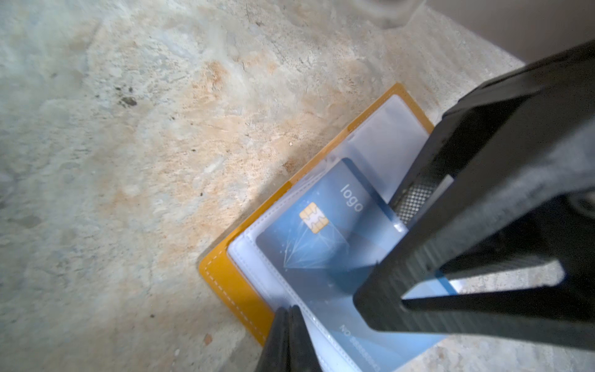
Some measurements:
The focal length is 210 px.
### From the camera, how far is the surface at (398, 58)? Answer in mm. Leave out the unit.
167

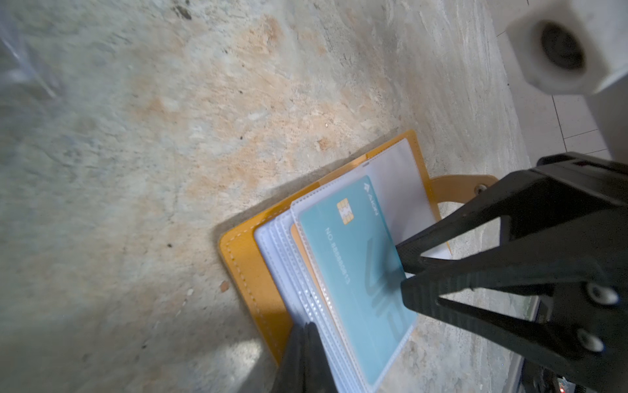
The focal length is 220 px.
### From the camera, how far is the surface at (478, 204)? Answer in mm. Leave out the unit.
117

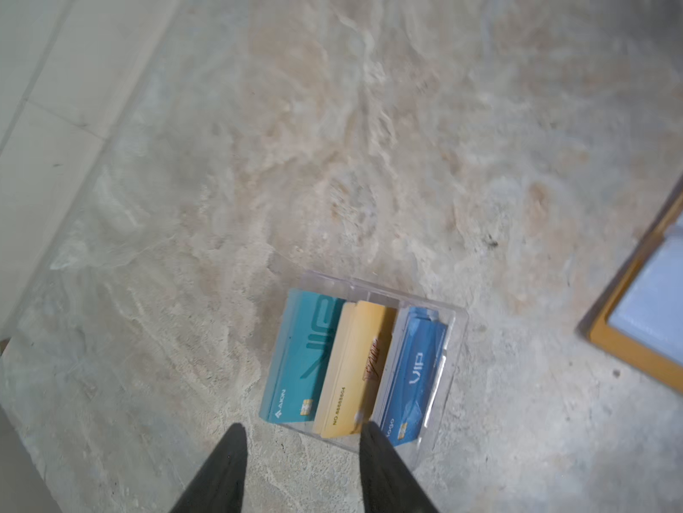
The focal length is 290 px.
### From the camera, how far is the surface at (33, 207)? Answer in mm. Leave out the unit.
314

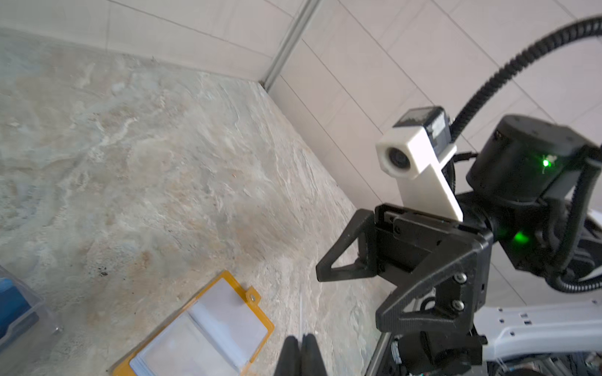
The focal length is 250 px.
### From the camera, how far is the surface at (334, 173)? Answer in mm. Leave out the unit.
824

